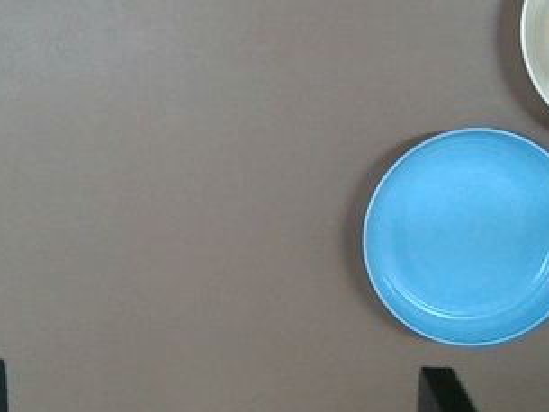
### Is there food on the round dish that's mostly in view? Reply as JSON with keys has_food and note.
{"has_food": false, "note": "The dish is empty."}

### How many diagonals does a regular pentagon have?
A regular pentagon has five diagonals.

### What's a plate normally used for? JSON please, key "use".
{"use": "serving or holding food"}

### Report the depth value at the empty blue plate near <474, 236>. Roughly is fine.
about 25 inches

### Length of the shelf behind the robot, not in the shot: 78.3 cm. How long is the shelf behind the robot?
78.3 cm

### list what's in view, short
Blue plate, part of a whitish dish, brown-grey surface, dark gripper tips

